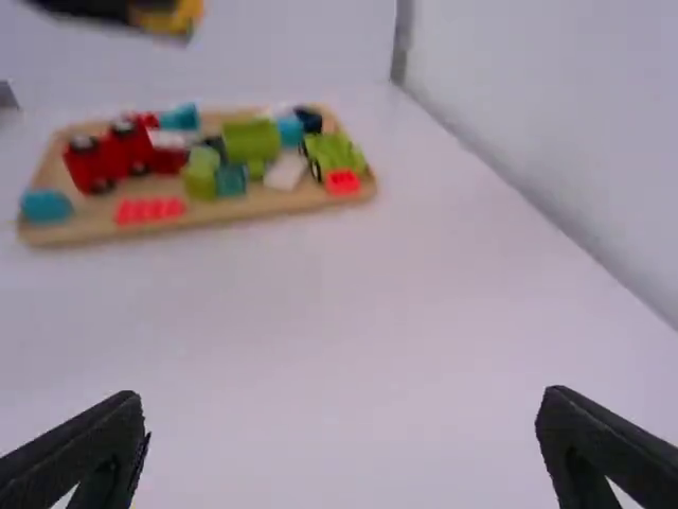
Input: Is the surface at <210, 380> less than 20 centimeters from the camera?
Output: nope
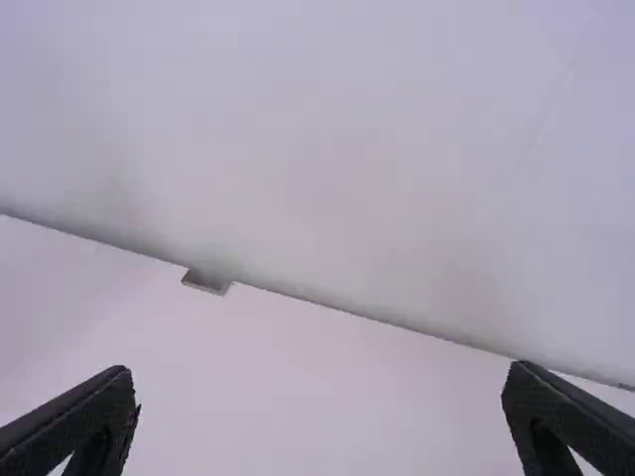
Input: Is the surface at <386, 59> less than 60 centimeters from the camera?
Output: yep
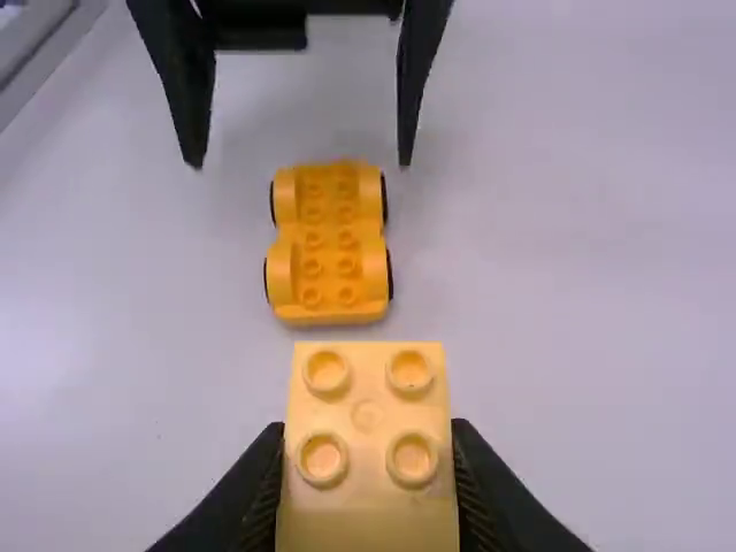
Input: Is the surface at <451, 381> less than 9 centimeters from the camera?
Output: nope
